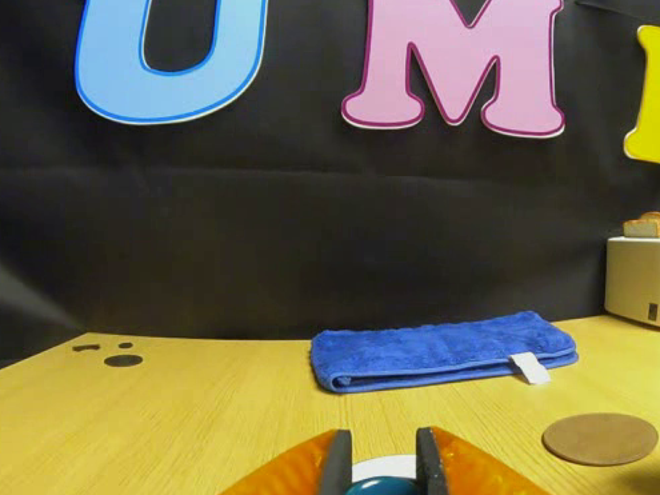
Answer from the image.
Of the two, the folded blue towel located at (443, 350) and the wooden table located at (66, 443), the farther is the folded blue towel.
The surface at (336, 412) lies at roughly 391 millimetres from the camera.
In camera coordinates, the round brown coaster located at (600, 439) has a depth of 249 millimetres.
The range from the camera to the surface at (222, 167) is 590 millimetres.
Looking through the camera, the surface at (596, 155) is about 601 millimetres away.
